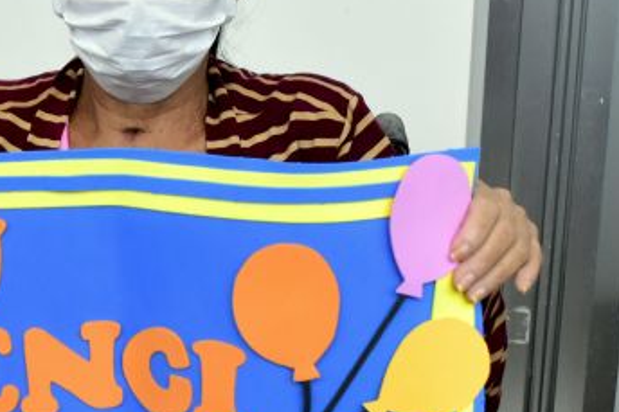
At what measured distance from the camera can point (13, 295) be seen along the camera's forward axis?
3.93 ft

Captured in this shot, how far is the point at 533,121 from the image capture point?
7.34 feet

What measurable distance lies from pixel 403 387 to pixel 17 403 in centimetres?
35

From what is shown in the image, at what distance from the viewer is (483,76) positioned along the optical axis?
2.22 metres

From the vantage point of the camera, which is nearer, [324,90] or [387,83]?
[324,90]

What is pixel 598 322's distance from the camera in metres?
2.35

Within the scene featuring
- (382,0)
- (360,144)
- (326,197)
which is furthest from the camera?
(382,0)

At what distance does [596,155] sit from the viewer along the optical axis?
2262 mm

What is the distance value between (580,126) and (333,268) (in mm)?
1162

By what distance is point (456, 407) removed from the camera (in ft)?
3.85

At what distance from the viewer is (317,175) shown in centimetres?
117

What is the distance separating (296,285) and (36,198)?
245mm

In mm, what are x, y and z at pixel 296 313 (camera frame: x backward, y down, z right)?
(-1183, 96, -12)

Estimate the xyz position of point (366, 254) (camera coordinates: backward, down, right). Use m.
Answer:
(-1.17, 0.04, 0.05)

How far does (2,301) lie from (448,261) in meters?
0.40

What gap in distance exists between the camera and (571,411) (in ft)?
7.82

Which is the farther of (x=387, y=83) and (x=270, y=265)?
(x=387, y=83)

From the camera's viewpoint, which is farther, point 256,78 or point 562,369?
point 562,369

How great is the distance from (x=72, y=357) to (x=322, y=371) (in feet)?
0.75

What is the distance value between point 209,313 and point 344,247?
135 mm

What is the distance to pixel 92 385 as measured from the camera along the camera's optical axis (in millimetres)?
1210

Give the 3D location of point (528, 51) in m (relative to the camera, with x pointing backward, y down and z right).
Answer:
(-2.21, -0.25, 0.35)

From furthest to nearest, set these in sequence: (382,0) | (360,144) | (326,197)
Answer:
(382,0), (360,144), (326,197)
